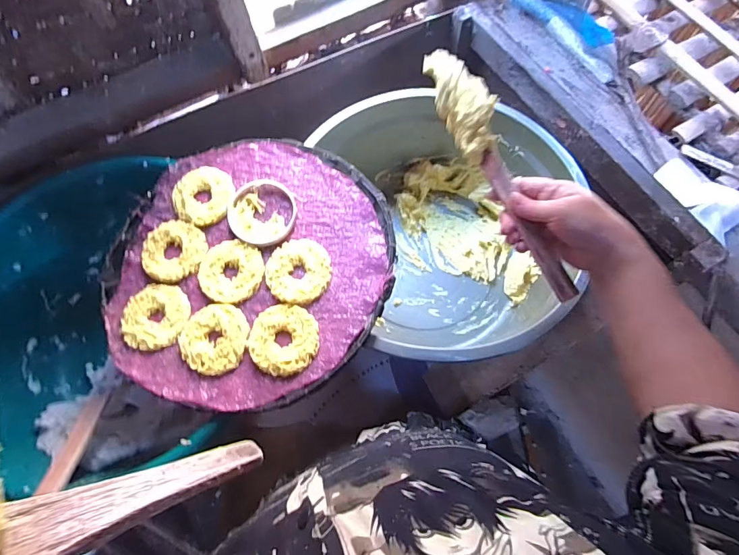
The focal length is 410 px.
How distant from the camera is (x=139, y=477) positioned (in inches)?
10.78

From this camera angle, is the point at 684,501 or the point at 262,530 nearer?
the point at 684,501

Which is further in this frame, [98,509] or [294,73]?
[294,73]

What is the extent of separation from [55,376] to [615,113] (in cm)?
99.0

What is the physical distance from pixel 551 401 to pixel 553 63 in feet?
3.050

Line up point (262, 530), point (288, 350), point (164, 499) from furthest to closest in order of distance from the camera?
point (288, 350)
point (262, 530)
point (164, 499)

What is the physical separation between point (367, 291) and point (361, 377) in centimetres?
20.6

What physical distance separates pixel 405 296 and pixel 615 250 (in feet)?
1.187

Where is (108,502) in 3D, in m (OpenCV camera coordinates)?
(-0.161, 0.139, 0.252)

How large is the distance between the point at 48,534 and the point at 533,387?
50.57 inches

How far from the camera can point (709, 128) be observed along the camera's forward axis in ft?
2.201

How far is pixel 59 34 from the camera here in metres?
0.611

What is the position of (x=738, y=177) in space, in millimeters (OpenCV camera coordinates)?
(567, -153, 627)

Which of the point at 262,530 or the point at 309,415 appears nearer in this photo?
the point at 262,530

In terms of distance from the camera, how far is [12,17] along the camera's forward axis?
1.876 feet

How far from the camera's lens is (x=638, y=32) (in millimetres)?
704

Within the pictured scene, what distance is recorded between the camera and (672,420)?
0.318 m

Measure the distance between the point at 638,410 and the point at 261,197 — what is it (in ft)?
1.564

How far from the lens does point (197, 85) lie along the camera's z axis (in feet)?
2.498

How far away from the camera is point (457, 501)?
27.7 centimetres

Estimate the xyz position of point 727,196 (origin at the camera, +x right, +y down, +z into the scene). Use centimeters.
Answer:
(52.3, -11.9, 59.6)

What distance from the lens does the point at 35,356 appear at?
60.8cm

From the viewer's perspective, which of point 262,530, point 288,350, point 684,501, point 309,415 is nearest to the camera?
point 684,501
